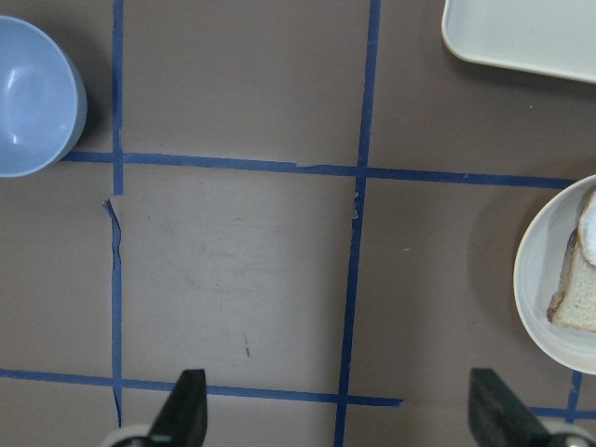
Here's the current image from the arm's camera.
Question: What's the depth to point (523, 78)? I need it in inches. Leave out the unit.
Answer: 15.9

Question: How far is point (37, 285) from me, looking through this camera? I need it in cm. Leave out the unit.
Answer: 44.6

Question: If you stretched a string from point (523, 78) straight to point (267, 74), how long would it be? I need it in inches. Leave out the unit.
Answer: 9.5

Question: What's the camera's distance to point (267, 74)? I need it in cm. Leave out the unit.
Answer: 41.0

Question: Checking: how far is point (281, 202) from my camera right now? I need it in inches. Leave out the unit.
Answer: 16.8

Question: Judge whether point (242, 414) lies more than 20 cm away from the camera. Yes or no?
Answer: Yes.

